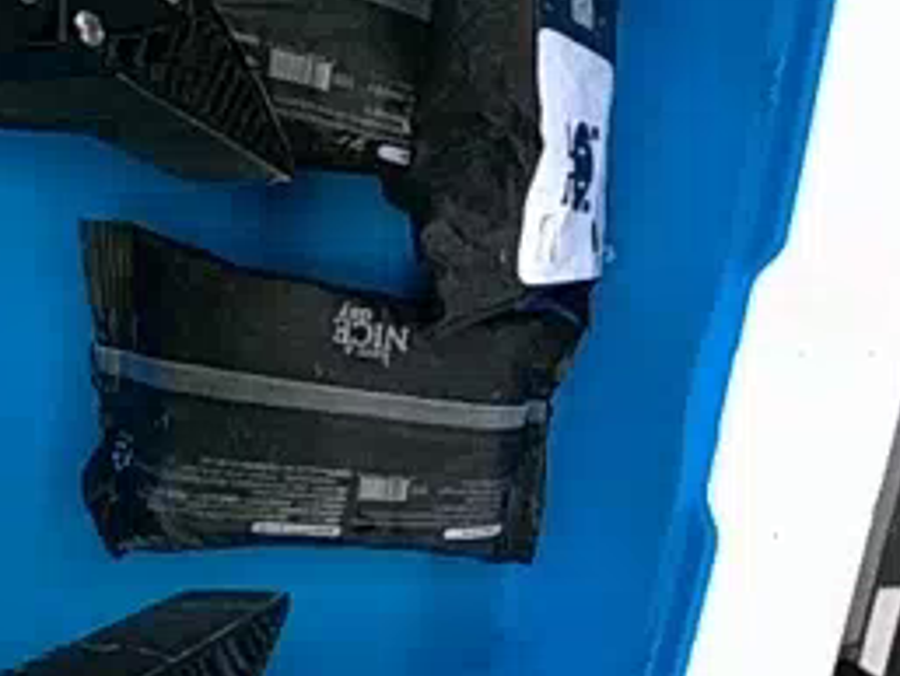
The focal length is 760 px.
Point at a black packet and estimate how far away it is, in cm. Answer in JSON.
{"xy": [309, 425], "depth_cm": 20.7}
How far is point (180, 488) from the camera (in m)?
0.198
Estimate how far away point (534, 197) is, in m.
0.197
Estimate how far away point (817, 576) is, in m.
0.385
